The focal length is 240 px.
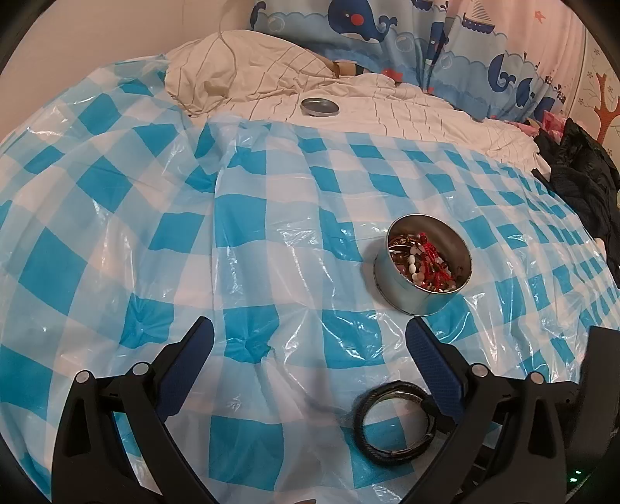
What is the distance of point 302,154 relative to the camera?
329 millimetres

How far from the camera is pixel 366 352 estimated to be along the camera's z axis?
0.643ft

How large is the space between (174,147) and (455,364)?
361 millimetres

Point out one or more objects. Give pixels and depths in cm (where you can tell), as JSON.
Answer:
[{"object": "bracelet", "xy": [360, 420]}, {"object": "cream bedding", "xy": [387, 108], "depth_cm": 59.8}, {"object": "tin", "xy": [410, 294], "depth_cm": 20.1}, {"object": "whale-print curtain", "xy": [368, 23]}]

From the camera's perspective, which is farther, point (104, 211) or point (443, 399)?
point (104, 211)

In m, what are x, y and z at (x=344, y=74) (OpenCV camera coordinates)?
(0.140, -0.681, 0.721)

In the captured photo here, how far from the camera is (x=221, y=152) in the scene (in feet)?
0.98

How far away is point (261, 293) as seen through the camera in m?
0.20

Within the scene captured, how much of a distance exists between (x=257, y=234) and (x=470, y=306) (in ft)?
0.77

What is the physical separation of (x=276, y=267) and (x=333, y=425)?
0.14 metres

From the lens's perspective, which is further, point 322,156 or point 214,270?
point 322,156

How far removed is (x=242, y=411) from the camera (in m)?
0.14

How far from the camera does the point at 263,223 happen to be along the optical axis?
8.63 inches

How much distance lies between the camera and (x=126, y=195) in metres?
0.20

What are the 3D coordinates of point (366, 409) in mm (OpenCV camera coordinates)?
(46, 123, 155)

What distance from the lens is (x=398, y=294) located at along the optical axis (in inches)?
8.41

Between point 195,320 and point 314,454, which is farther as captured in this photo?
point 195,320

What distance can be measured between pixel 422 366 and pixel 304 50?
3.375ft
